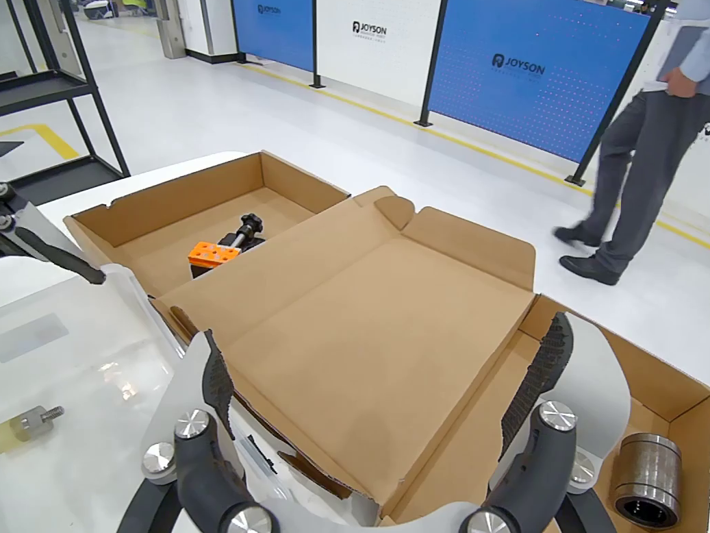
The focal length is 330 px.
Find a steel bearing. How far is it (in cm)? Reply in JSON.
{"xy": [646, 482], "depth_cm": 27.1}
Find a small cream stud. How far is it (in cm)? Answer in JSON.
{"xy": [22, 427], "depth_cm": 29.9}
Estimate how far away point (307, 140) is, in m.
2.45
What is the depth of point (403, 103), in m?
2.89
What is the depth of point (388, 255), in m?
0.44
